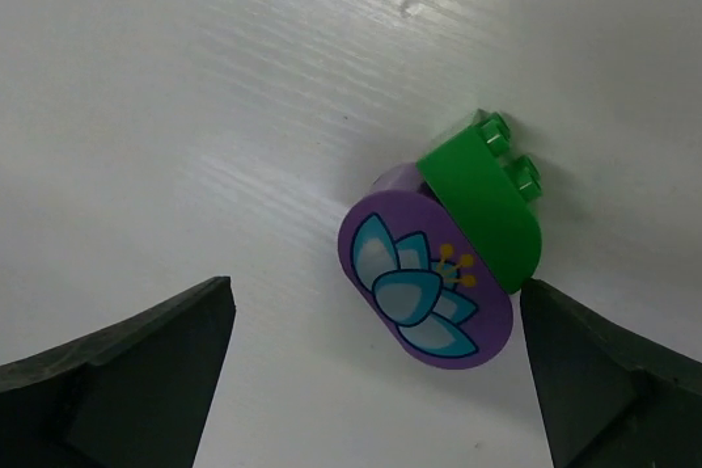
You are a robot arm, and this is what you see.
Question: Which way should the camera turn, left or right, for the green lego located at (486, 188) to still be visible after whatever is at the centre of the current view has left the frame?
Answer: Right

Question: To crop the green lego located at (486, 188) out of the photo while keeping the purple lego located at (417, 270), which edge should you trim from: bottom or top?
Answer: Top

